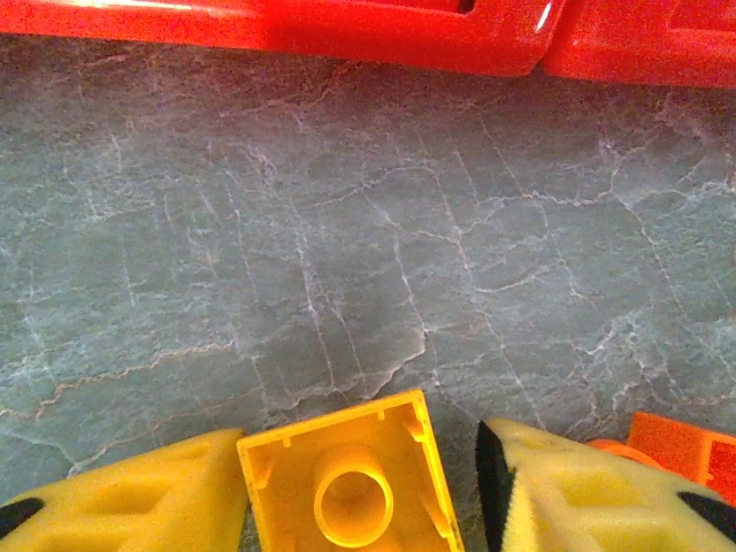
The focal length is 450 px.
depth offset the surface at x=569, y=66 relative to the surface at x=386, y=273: -2.3 centimetres
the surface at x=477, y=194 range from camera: 10.5 centimetres
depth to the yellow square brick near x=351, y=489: 8.3 centimetres
